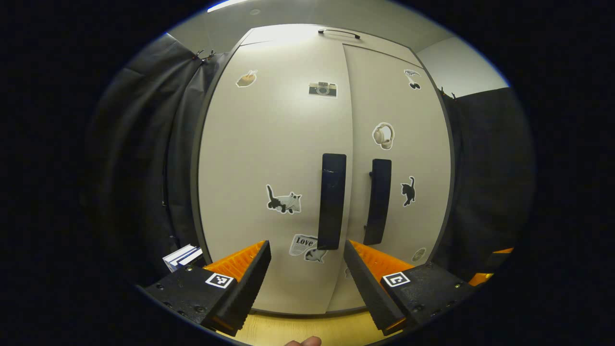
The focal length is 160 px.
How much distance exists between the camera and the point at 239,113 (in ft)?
0.539

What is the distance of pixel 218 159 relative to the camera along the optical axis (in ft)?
0.535

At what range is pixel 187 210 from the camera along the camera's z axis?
0.517 metres

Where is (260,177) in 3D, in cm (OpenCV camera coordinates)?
(-5.0, 0.2, 16.0)

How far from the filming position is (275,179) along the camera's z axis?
159 mm

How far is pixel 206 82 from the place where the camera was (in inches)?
20.87

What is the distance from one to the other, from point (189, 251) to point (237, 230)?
412 mm

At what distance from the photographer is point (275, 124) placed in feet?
0.529

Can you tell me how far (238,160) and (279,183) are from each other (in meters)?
0.057

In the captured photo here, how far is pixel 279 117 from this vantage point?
161 millimetres

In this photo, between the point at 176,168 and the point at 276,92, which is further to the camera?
the point at 176,168

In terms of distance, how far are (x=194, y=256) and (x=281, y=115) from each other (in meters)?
0.504

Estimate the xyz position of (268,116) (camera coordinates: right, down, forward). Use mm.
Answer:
(-45, -78, 162)

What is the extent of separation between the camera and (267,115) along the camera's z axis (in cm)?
16.2

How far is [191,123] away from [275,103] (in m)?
0.635

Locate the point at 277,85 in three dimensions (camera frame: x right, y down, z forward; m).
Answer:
(-0.037, -0.131, 0.163)

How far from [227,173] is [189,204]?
580 mm

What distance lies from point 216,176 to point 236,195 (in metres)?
0.038

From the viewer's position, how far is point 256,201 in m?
0.159
